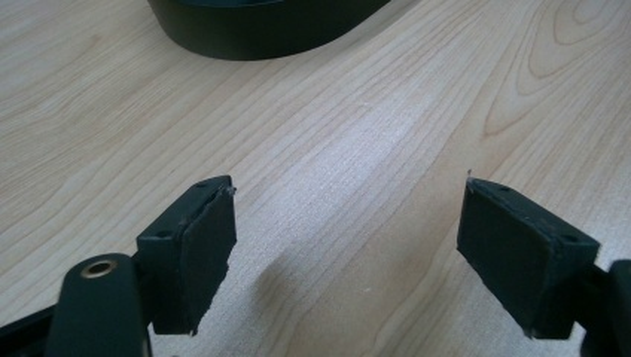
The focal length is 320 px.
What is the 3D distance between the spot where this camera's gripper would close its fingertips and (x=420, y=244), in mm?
33

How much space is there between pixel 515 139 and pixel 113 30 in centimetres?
23.9

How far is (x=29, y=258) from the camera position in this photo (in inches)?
5.02

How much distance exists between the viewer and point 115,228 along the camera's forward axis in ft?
0.430

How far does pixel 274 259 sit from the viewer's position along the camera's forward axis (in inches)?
4.65

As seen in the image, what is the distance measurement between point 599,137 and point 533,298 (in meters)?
0.105

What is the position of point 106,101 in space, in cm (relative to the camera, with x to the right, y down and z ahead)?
(-11.2, -4.1, 17.1)

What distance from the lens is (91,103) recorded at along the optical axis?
6.77 inches

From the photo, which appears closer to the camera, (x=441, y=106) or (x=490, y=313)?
(x=490, y=313)

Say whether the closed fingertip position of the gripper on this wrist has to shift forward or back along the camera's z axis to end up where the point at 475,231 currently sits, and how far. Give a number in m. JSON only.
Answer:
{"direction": "back", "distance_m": 0.027}

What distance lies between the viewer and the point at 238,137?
150 mm

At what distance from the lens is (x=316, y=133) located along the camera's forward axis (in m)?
0.147

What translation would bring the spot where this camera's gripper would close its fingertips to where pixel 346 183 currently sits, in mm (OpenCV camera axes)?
(3, -5, 19)

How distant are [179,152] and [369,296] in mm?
104

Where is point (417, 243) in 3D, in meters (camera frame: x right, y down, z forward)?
(0.037, 0.023, 0.117)

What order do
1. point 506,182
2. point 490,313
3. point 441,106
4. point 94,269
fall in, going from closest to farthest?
point 94,269 < point 490,313 < point 506,182 < point 441,106

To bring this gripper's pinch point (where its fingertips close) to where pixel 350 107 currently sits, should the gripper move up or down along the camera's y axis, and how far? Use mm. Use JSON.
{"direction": "up", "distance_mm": 41}

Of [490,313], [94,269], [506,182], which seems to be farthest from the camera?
[506,182]

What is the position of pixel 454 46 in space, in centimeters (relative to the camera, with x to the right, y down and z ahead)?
(7.3, -7.0, 16.9)

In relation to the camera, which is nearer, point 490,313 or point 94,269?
point 94,269

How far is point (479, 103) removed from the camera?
14.8 centimetres

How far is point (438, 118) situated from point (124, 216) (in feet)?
0.466

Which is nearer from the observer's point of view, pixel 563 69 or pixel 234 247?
pixel 234 247

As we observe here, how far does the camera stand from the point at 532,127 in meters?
0.138

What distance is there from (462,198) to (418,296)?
0.138 ft

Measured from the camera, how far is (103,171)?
0.147 meters

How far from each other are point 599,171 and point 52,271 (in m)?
0.215
